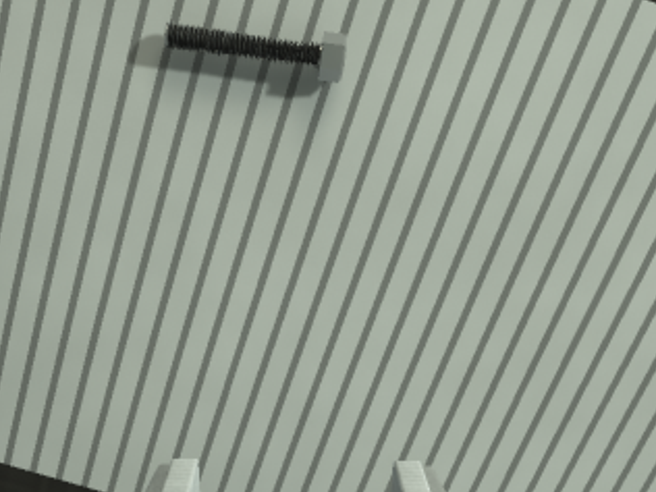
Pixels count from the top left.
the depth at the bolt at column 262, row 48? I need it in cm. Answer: 21.1 cm
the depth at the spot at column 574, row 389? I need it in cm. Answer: 25.3 cm
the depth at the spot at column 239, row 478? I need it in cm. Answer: 25.6 cm
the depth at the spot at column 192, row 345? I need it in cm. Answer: 24.2 cm
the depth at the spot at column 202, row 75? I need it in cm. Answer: 22.1 cm
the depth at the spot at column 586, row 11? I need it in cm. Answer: 22.3 cm
